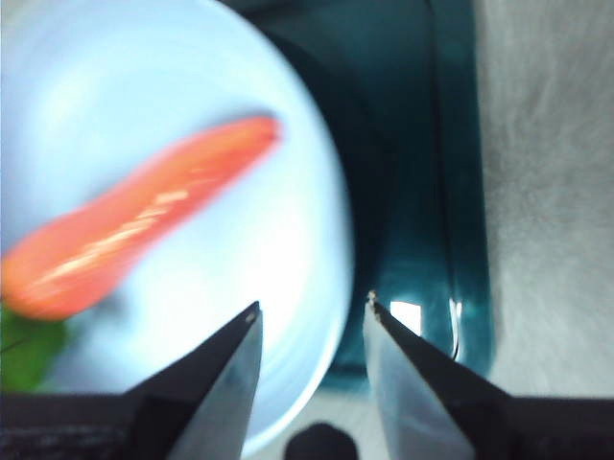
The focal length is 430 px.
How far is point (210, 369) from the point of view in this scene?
8.8 centimetres

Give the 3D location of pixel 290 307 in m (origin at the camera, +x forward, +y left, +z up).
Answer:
(0.186, 0.011, -0.034)

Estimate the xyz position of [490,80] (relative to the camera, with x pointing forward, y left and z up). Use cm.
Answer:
(14.8, -6.0, 5.1)

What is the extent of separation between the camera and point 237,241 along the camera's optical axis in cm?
19.2

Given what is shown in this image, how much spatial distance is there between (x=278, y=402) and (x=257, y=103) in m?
0.12

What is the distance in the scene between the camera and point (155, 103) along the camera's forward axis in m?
0.19

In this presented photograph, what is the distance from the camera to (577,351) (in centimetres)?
15.3

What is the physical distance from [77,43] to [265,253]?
12.2cm

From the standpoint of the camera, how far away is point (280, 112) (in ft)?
0.54

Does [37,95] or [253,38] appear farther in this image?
[37,95]

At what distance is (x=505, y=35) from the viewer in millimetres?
144

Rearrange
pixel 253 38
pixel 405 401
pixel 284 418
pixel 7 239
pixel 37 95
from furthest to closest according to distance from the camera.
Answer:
pixel 7 239 > pixel 37 95 > pixel 284 418 > pixel 253 38 > pixel 405 401

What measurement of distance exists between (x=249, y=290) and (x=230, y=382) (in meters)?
0.10

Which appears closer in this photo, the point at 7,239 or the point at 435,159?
the point at 435,159

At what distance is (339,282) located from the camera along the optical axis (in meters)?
0.16

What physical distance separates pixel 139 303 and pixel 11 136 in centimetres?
10.1

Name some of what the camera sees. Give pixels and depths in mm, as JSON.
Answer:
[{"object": "carrot", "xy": [134, 239], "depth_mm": 183}]

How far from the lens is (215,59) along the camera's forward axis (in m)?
0.17
